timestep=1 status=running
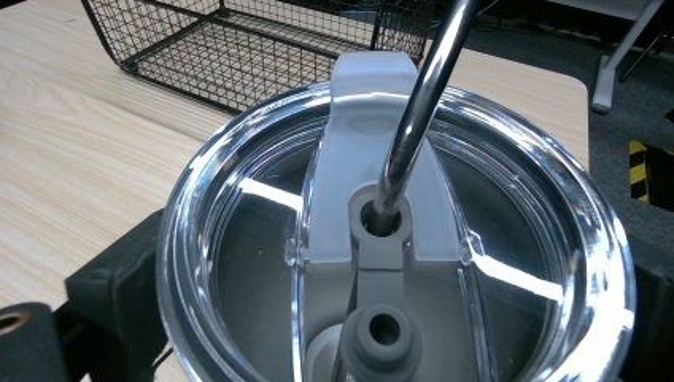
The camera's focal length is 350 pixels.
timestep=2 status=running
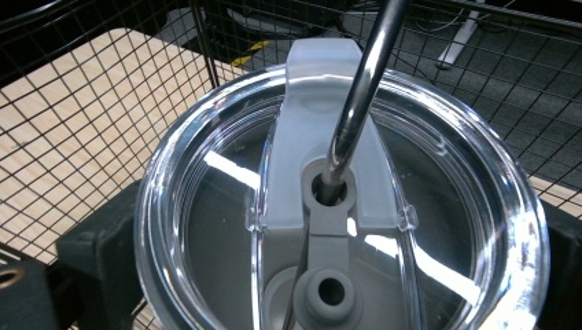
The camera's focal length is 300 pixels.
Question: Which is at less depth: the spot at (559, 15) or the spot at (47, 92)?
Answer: Out of the spot at (559, 15) and the spot at (47, 92), closest to the camera is the spot at (47, 92).

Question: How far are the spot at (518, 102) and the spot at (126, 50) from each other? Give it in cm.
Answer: The distance from the spot at (518, 102) to the spot at (126, 50) is 144.3 centimetres.

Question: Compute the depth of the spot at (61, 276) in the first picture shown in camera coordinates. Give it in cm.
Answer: The z-distance from the camera to the spot at (61, 276) in the first picture shown is 24.6 centimetres.

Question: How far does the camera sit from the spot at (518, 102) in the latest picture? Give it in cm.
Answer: The spot at (518, 102) in the latest picture sits 123.7 centimetres from the camera.

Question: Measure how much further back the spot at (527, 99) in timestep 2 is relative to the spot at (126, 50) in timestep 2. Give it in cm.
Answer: The depth of the spot at (527, 99) in timestep 2 exceeds that of the spot at (126, 50) in timestep 2 by 83.4 centimetres.

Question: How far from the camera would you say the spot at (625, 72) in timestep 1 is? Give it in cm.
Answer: The spot at (625, 72) in timestep 1 has a depth from the camera of 165.3 centimetres.

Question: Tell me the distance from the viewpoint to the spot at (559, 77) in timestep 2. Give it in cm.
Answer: The z-distance from the camera to the spot at (559, 77) in timestep 2 is 133.2 centimetres.

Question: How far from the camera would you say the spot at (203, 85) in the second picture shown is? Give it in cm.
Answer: The spot at (203, 85) in the second picture shown sits 35.6 centimetres from the camera.

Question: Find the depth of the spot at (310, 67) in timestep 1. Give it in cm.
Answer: The distance between the camera and the spot at (310, 67) in timestep 1 comes out to 43.0 centimetres.

